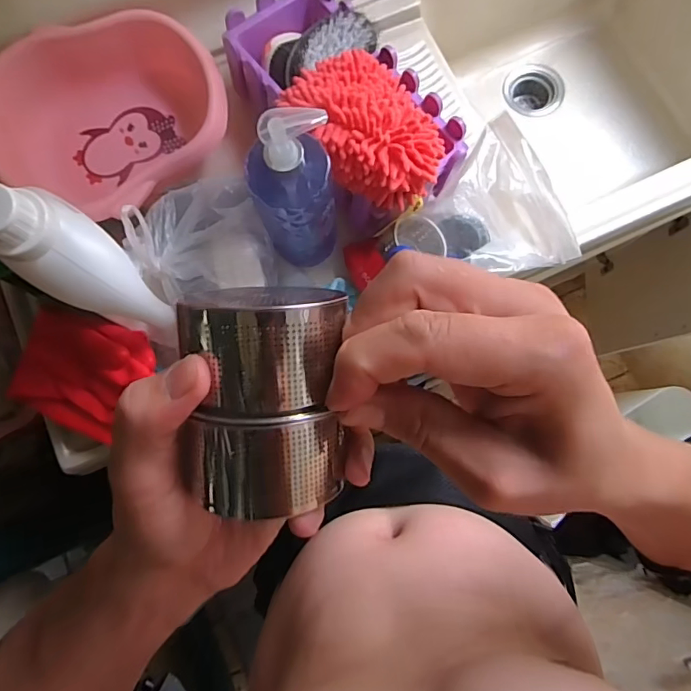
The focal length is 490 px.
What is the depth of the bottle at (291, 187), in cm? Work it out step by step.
Edge pixels: (283, 107), (298, 267)
Physical size ~ 16.8 cm
Size in pixels = sqrt((298 - 283)**2 + (267 - 107)**2) = 161 px
Depth = focal length * physical size / size in pixels = 490 * 16.8 / 161 = 51.1 cm
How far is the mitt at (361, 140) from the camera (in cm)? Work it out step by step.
Edge pixels: (303, 72), (416, 206)
Physical size ~ 19.3 cm
Size in pixels = sqrt((416 - 303)**2 + (206 - 72)**2) = 175 px
Depth = focal length * physical size / size in pixels = 490 * 19.3 / 175 = 54.0 cm
